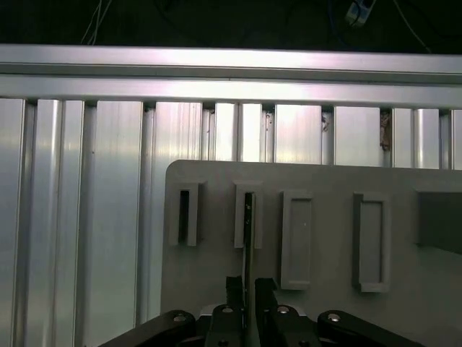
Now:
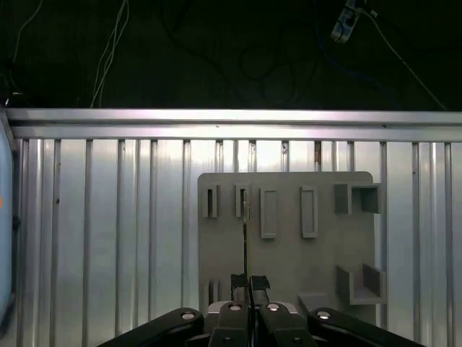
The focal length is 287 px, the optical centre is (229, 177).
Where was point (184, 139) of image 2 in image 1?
[145, 100]
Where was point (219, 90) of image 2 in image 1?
hidden
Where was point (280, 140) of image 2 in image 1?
[318, 105]
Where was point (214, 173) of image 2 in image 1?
[198, 160]
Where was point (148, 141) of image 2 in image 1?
[80, 103]
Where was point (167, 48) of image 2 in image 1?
[158, 26]
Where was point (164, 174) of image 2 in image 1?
[108, 162]
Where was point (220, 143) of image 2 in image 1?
[210, 109]
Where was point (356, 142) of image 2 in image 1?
[454, 112]
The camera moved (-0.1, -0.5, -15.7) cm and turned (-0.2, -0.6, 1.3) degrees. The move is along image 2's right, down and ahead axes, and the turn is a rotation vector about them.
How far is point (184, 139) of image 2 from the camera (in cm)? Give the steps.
In image 1: (145, 100)
Lens distortion: small
With the camera's turn undone = (145, 100) rotated by (0.2, 0.6, -1.3) degrees = (146, 101)
Shift in x = 146 - 184 = -38 px
Pixels from centre = 146 - 229 = -83 px
Depth = (focal length · move right - pixels from centre · move ahead) / shift = (287 · (-0.1) - (-83) · (-15.7)) / (-38) = (-28.7 - 1303.1) / (-38) = -1331.8 / (-38) = 35.0 cm
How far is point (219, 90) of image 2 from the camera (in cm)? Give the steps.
In image 1: hidden, so can't triangulate
Estimated depth ≈ 118.9 cm
